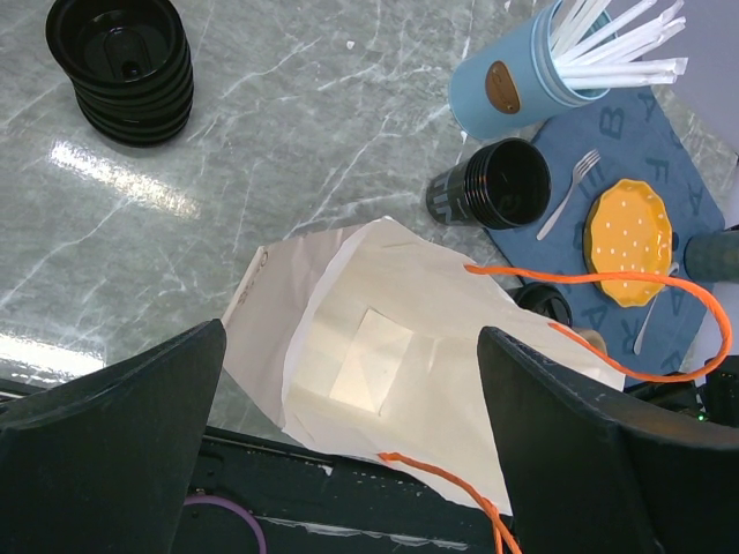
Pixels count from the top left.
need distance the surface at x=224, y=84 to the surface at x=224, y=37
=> Around 0.05m, point to point.
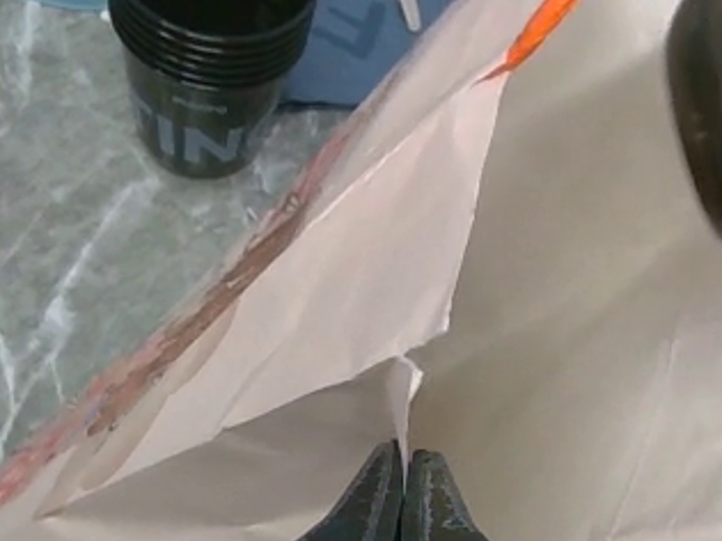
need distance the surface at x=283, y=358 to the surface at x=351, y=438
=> Around 0.02m, point to point.
